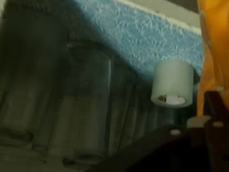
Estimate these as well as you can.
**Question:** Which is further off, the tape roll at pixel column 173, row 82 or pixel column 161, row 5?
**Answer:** the tape roll at pixel column 173, row 82

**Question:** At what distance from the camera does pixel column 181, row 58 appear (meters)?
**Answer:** 0.381 meters

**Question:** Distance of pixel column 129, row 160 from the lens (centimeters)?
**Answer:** 10.3 centimeters

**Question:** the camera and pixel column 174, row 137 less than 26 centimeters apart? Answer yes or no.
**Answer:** yes

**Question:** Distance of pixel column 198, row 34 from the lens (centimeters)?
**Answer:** 32.9 centimeters

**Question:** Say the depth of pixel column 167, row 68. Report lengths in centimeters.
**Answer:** 40.0 centimeters

